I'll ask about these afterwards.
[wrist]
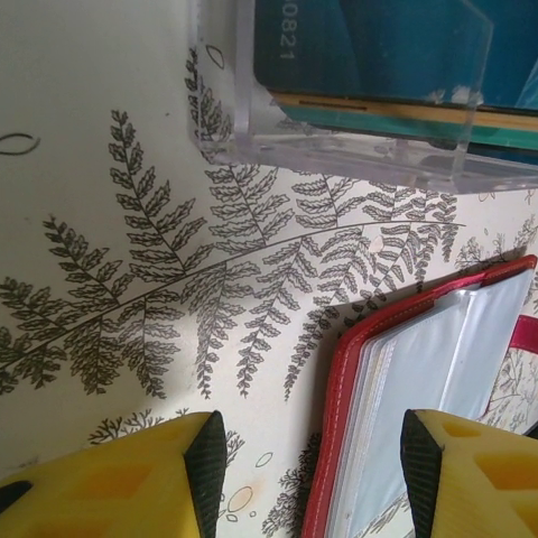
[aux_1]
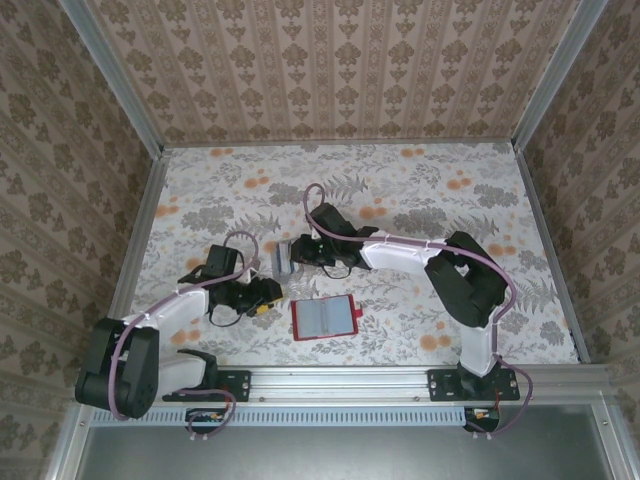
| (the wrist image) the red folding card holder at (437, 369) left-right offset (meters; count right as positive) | 0.052 |
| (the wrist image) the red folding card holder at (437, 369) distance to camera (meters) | 0.179 |
